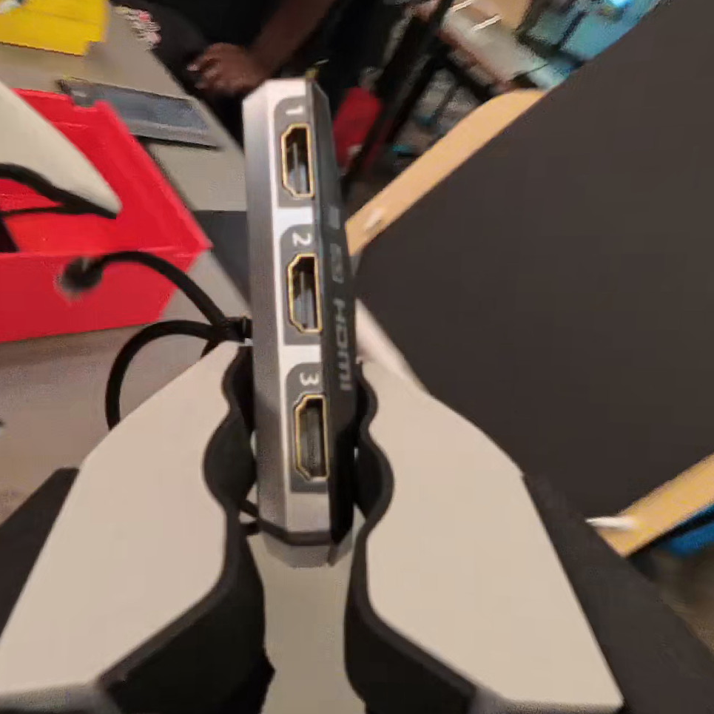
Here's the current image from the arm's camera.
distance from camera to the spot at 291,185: 118 millimeters.
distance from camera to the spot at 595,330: 447 millimeters.
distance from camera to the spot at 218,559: 74 millimeters.
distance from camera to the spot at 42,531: 76 millimeters.
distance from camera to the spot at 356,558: 77 millimeters.
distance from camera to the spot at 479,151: 511 millimeters.
